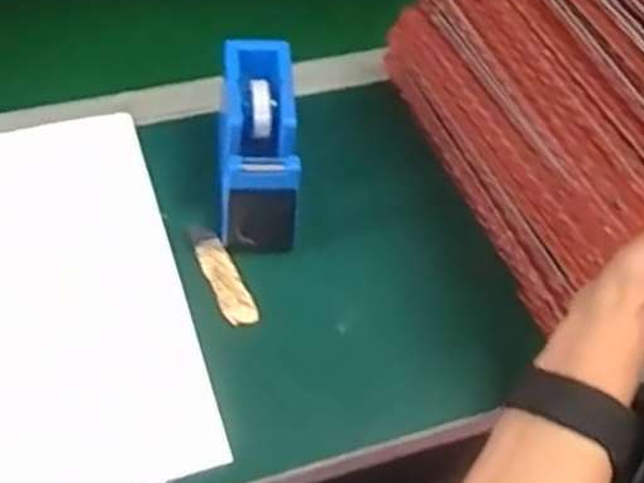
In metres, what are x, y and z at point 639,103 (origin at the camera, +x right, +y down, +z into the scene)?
(0.163, -0.071, 0.443)

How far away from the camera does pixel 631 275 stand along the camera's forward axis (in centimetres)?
41.6

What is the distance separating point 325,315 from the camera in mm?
527

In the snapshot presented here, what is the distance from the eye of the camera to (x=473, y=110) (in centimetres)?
58.5

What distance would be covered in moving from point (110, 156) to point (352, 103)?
0.19 m

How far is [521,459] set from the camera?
0.41 m

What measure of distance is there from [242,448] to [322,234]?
16.7 centimetres

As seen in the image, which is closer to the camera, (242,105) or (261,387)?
(261,387)

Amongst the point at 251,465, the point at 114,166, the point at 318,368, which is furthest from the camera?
the point at 114,166

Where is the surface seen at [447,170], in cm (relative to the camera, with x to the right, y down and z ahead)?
(9.2, -5.2, 62.7)

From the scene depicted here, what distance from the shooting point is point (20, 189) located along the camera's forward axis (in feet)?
2.06

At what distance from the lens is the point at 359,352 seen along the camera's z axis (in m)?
0.51

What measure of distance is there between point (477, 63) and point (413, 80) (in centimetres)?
8.5

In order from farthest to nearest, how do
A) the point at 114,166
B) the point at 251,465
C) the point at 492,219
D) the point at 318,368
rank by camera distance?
the point at 114,166 > the point at 492,219 > the point at 318,368 > the point at 251,465

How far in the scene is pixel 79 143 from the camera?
2.063 feet

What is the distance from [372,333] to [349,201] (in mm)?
111

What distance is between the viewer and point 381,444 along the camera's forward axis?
0.47 meters

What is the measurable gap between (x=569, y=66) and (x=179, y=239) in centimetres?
26.4

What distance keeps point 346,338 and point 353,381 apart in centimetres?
3.0

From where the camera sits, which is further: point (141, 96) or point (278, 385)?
point (141, 96)

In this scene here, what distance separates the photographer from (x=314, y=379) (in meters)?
0.50

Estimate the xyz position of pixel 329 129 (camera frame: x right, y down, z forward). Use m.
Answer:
(0.005, -0.084, 0.638)
